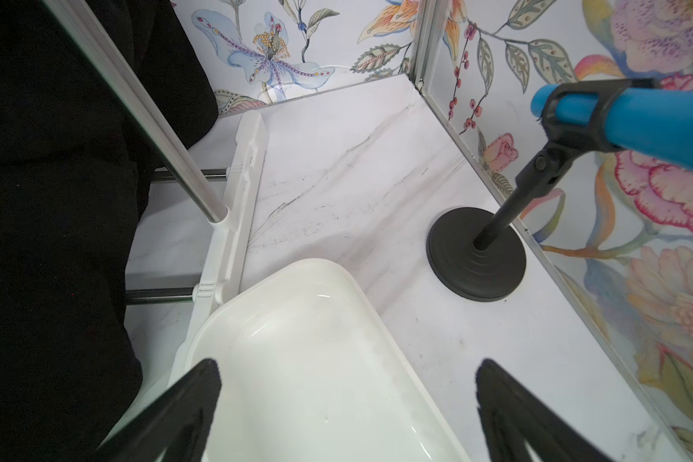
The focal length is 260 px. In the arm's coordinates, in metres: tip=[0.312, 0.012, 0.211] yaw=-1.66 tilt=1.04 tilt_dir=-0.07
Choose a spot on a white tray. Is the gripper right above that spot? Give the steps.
White tray: at (327, 403)
Spot straight below the gripper: (354, 396)
Offset right in the image ≈ -0.028 m
Offset up in the image ≈ -0.005 m
Image right, in the arm's axes = (cos(yaw), sin(yaw)) = (cos(-1.66), sin(-1.66)) = (-0.089, -0.996)
Image up, in the arm's axes = (-sin(yaw), cos(yaw)) = (0.996, -0.089)
Move = offset right × image right + offset up × image up = -0.028 × (-0.089, -0.996) + (-0.005) × (0.996, -0.089) = (-0.002, 0.028) m
Target = tip + move = (0.312, 0.012) + (-0.002, 0.028) = (0.310, 0.040) m
Distance to move = √((-0.002)² + 0.028²) = 0.028 m
Lined up (within 0.02 m)? 0.028 ≥ 0.02, so no
